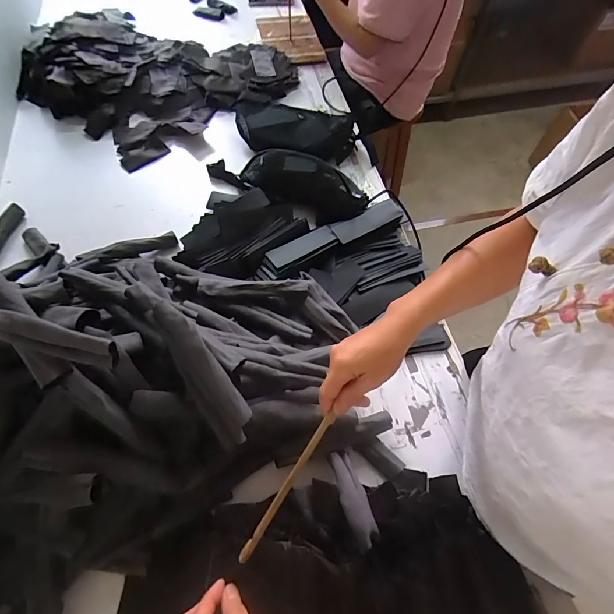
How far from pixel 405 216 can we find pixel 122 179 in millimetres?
663

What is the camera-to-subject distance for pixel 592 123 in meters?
0.289

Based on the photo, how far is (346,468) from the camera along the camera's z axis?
0.547 m

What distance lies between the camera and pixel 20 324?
0.390m

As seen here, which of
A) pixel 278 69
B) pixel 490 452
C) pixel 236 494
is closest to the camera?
pixel 490 452

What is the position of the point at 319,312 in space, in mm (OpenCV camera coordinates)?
(23, 10, 699)

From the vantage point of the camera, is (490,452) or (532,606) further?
(532,606)

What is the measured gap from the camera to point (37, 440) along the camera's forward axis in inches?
17.08

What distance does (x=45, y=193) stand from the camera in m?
0.848

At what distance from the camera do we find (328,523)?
0.494 metres

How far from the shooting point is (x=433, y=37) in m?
1.019

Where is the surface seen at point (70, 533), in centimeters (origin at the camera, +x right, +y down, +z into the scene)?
(-29.0, 27.7, 46.9)

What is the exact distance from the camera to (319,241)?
2.514ft

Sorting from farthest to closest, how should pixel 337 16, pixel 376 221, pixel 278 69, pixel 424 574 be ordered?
pixel 337 16 > pixel 278 69 > pixel 376 221 > pixel 424 574

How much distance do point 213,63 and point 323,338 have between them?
2.940 feet

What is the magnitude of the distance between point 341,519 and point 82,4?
2.229m

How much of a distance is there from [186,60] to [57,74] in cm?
32.5

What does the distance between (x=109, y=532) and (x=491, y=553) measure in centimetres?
50.7

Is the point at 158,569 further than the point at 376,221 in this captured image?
No

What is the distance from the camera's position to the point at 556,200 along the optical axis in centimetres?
31.4

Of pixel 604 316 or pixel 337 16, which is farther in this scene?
pixel 337 16

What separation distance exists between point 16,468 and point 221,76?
1043 millimetres

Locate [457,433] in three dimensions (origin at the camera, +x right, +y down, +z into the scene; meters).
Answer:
(0.246, 0.206, 0.626)
